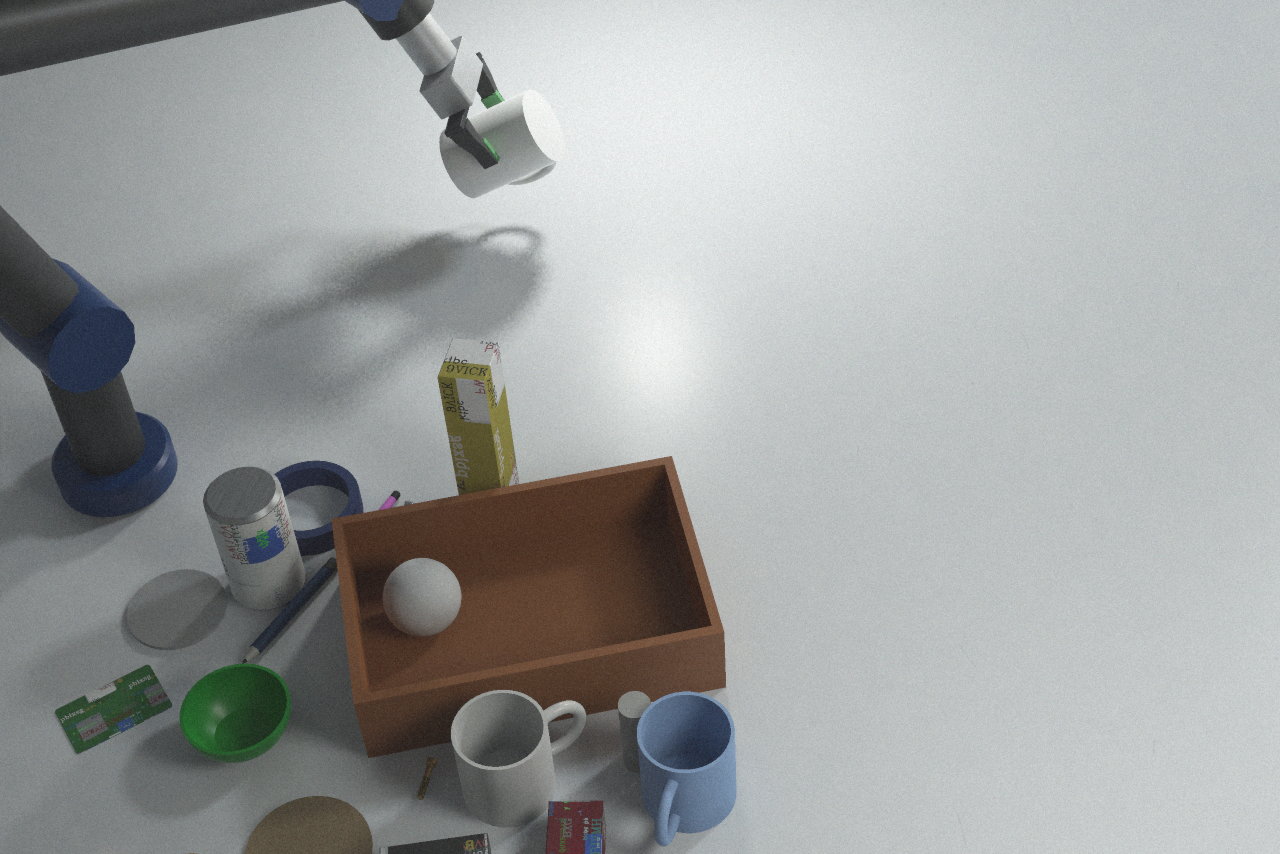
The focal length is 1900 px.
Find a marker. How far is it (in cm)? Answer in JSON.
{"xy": [291, 609], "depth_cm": 165.5}
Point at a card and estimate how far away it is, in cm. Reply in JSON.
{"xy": [113, 709], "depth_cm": 160.2}
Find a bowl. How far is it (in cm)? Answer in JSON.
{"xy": [236, 713], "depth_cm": 158.9}
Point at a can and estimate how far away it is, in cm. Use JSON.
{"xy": [254, 537], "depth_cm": 159.7}
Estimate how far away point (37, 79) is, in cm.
224.8
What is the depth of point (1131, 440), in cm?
175.5
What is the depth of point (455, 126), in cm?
184.4
